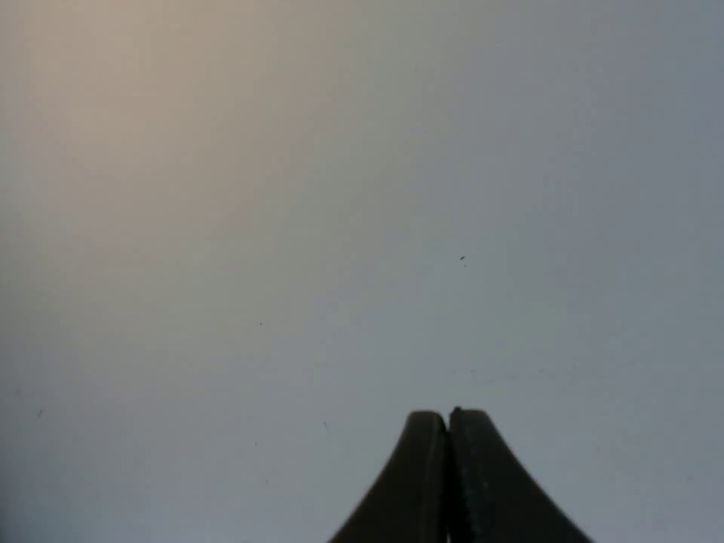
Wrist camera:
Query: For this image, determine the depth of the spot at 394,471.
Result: 9.2 centimetres from the camera.
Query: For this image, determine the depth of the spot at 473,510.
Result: 8.1 centimetres from the camera.
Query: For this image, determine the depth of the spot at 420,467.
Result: 9.2 centimetres from the camera.
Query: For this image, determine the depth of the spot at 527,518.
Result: 7.8 centimetres from the camera.
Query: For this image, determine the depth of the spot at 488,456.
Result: 9.4 centimetres from the camera.
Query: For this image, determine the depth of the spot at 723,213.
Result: 24.3 centimetres from the camera.
